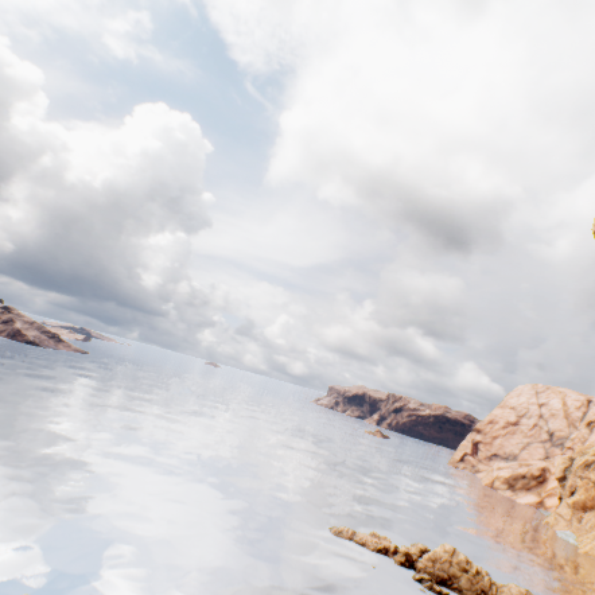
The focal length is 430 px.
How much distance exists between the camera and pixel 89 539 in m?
25.5

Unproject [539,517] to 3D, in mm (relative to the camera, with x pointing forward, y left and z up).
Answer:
(74952, -40590, -37177)

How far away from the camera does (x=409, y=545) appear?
41017 mm

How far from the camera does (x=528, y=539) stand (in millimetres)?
57090

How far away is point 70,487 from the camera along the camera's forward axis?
3220 centimetres

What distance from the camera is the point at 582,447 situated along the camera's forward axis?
3189 inches

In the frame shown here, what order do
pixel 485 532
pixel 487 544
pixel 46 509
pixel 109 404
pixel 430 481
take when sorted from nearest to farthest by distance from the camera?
pixel 46 509, pixel 487 544, pixel 485 532, pixel 109 404, pixel 430 481

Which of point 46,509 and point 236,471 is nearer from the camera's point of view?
point 46,509

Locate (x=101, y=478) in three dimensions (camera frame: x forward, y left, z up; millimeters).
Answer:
(35804, 16376, -15071)

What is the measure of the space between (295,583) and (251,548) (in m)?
4.51

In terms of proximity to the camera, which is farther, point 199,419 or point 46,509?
point 199,419

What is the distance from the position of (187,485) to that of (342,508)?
56.8ft

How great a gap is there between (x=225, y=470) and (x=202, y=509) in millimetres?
14019

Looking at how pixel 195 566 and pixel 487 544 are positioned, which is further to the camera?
pixel 487 544

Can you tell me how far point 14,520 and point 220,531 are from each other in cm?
1356

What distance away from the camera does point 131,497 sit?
3363cm

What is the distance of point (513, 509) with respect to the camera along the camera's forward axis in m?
75.8

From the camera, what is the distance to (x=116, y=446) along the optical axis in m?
46.5

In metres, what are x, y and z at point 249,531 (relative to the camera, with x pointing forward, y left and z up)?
(33.70, 3.78, -18.06)

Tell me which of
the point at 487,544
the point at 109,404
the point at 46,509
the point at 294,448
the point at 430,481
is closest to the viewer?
the point at 46,509

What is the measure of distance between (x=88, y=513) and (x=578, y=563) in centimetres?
5428

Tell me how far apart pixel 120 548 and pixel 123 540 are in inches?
41.3

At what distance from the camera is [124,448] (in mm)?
46376
